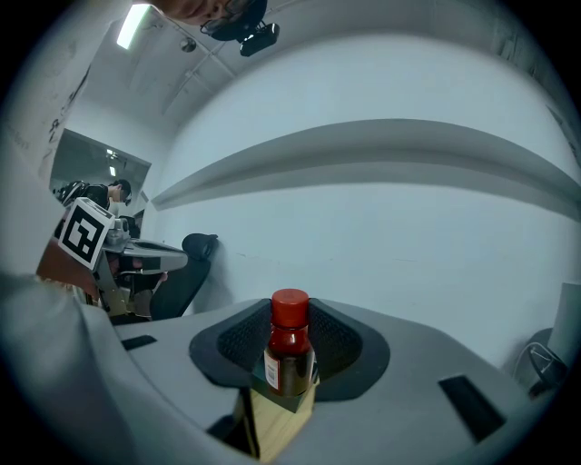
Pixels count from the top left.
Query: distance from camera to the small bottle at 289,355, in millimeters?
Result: 92 millimeters
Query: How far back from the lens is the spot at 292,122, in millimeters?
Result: 485 millimeters
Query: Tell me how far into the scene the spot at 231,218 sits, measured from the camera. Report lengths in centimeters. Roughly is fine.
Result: 79 centimeters
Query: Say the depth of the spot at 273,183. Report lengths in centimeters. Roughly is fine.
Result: 68 centimeters
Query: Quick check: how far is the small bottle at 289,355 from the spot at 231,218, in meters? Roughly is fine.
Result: 0.80 meters
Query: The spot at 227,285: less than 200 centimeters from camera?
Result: yep
